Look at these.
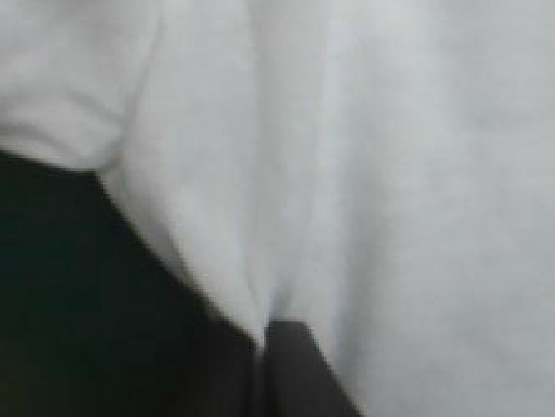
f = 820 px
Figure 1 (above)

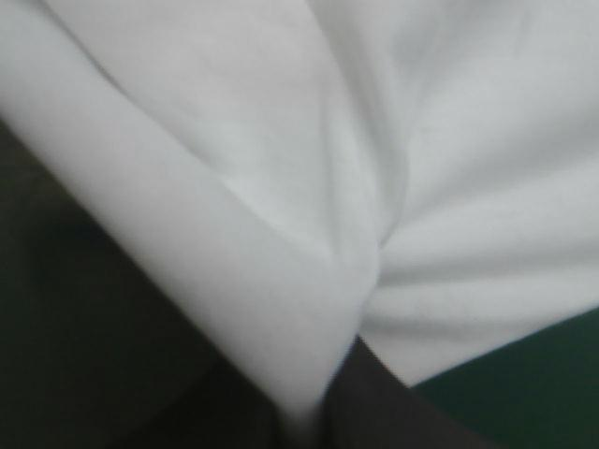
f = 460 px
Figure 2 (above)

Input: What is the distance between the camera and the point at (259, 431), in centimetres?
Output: 6.1 cm
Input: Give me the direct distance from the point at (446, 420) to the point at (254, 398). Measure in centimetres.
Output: 2.8 cm
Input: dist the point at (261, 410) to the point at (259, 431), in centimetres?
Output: 0.6 cm
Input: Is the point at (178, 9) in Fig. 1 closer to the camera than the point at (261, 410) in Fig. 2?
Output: Nope
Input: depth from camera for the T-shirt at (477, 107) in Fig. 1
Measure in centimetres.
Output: 11.9 cm
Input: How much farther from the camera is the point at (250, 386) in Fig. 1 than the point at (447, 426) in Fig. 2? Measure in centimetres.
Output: 3.8 cm
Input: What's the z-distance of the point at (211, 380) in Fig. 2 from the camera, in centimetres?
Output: 7.6 cm
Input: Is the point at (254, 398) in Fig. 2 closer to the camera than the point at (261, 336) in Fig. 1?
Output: Yep
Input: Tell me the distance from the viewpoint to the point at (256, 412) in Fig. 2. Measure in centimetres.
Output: 6.7 cm
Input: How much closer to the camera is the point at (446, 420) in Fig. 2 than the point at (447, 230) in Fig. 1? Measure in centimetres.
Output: 5.6 cm
